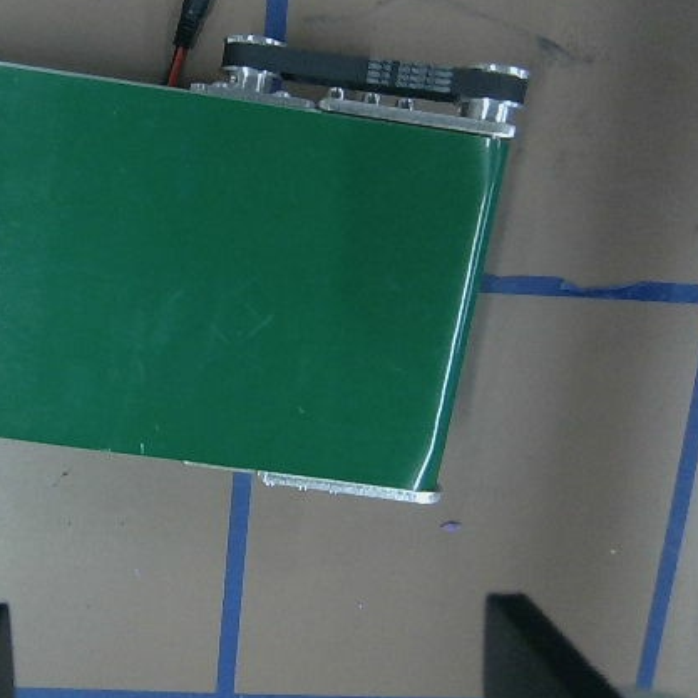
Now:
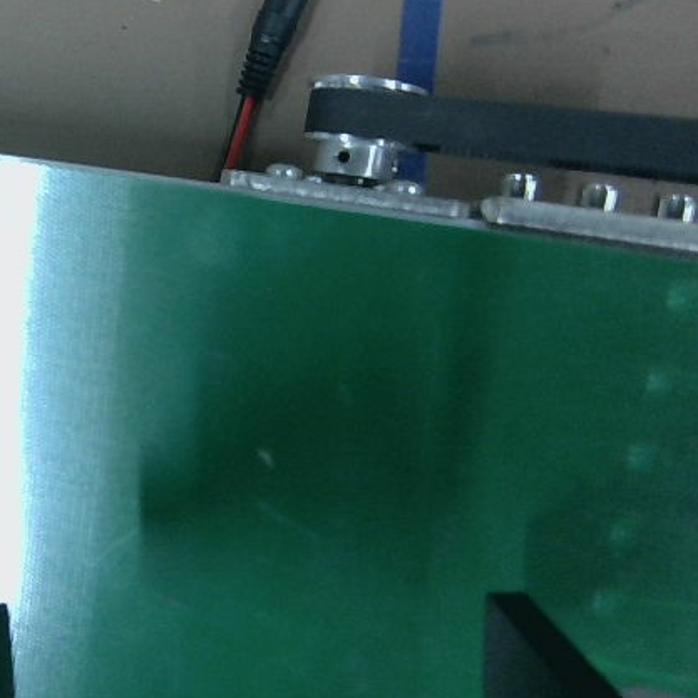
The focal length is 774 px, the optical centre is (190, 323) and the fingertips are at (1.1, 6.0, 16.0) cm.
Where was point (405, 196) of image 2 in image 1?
[284, 97]
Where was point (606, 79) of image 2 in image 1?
[375, 42]
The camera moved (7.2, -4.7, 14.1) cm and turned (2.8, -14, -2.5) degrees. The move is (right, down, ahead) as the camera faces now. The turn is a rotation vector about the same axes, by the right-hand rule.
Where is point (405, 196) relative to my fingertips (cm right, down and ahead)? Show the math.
Match in image 1: (284, 97)
Lens distortion: small
With the camera's turn undone = (284, 97) rotated by (-2.8, 14, 2.5) degrees = (493, 133)
Disparity in x = 493 - 405 = 88 px
Pixels from centre = 493 - 190 = 303 px
Depth = (focal length * move right - pixels from centre * move ahead) / disparity = (774 * 7.2 - 303 * 14.1) / 88 = (5572.8 - 4272.3) / 88 = 1300.5 / 88 = 14.8 cm
Right of the camera = (x - centre x) * depth / focal length = (405 - 190) * 14.8 / 774 = 4.1 cm
Down from the camera = (y - centre y) * depth / focal length = (196 - 323) * 14.8 / 774 = -2.4 cm
Offset = (right, down, depth) - fingertips = (4.1, -2.4, 14.8) - (1.1, 6.0, 16.0) = (3.0, -8.4, -1.2) cm
Between the fingers? no
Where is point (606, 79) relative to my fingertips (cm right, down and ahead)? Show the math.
Match in image 1: (375, 42)
Lens distortion: small
With the camera's turn undone = (375, 42) rotated by (-2.8, 14, 2.5) degrees = (599, 73)
Disparity in x = 599 - 606 = -7 px, too small to triangulate
Depth ~ 20.1 cm
Right of the camera = (x - centre x) * depth / focal length = (606 - 190) * 20.1 / 774 = 10.8 cm
Down from the camera = (y - centre y) * depth / focal length = (79 - 323) * 20.1 / 774 = -6.3 cm
Offset = (right, down, depth) - fingertips = (10.8, -6.3, 20.1) - (1.1, 6.0, 16.0) = (9.7, -12.3, 4.1) cm
Between the fingers? no
